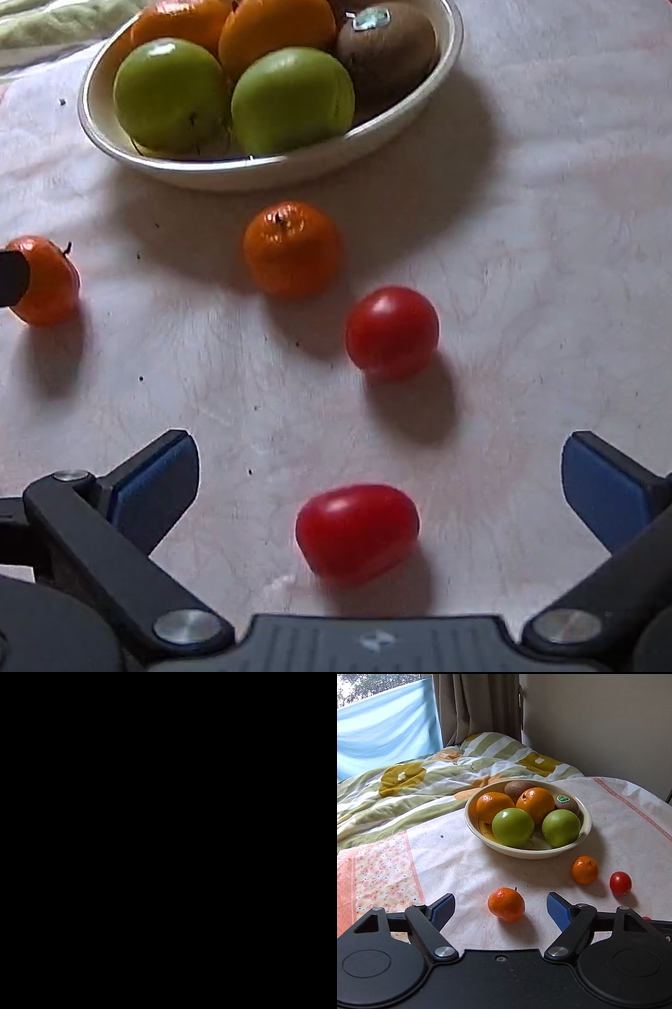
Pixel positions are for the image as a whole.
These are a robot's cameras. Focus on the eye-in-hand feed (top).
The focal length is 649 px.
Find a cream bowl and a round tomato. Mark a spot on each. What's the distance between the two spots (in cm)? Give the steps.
Cream bowl: at (454, 37), depth ≈ 29.4 cm
Round tomato: at (390, 332), depth ≈ 21.2 cm
Offset in the image plane ≈ 13.8 cm
Depth offset = 29.4 - 21.2 = 8.2 cm
Straight-line distance = √(offset in the image plane² + depth offset²) = √(13.8² + 8.2²) = 16.1 cm
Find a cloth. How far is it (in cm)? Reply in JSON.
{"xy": [670, 203], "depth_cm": 26.5}
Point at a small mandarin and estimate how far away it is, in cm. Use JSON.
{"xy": [46, 293], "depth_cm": 23.9}
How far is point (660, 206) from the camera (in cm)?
26.5
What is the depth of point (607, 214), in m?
0.265
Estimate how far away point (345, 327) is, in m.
0.222
